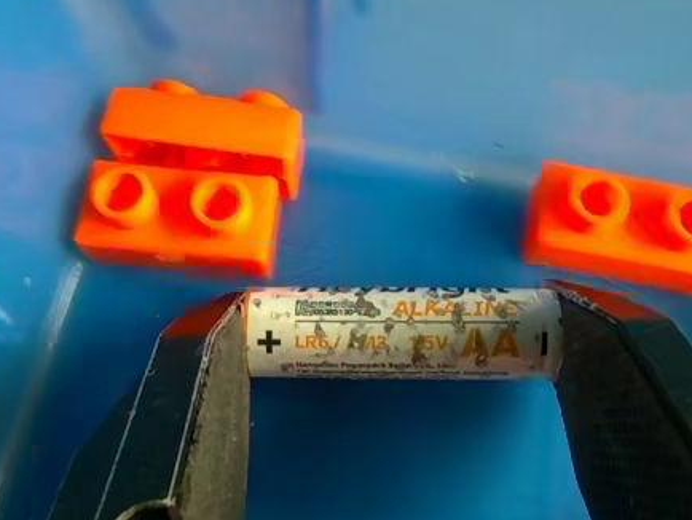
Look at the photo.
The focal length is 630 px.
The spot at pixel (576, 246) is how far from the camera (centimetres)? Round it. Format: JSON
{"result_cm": 12}
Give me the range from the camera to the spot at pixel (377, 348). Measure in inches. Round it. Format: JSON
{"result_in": 4}
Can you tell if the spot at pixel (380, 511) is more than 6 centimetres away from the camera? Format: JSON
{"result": true}
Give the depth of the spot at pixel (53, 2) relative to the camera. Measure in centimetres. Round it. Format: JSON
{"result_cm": 11}
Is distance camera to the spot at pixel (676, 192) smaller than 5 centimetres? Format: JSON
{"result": false}
